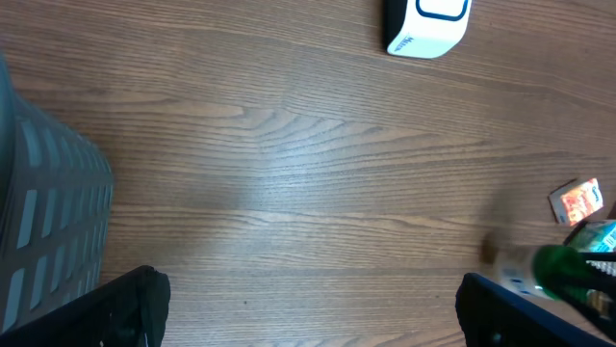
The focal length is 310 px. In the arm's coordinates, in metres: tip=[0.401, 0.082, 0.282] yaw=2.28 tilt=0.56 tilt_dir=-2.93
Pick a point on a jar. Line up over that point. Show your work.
Jar: pixel (558, 265)
Spot straight below the gripper: (238, 208)
Offset right in the image ≈ 0.366 m
Offset up in the image ≈ -0.065 m
Image right, in the arm's axes = (cos(yaw), sin(yaw)) = (cos(2.28), sin(2.28)) = (-0.651, 0.759)
Image up, in the arm's axes = (-sin(yaw), cos(yaw)) = (-0.759, -0.651)
Move = offset right × image right + offset up × image up = 0.366 × (-0.651, 0.759) + (-0.065) × (-0.759, -0.651) = (-0.189, 0.320) m
New position = tip + move = (0.401, 0.082) + (-0.189, 0.320) = (0.212, 0.402) m
Distance to move = √((-0.189)² + 0.320²) = 0.372 m
Lined up to begin with (within 0.02 m)? 0.372 ≥ 0.02, so no
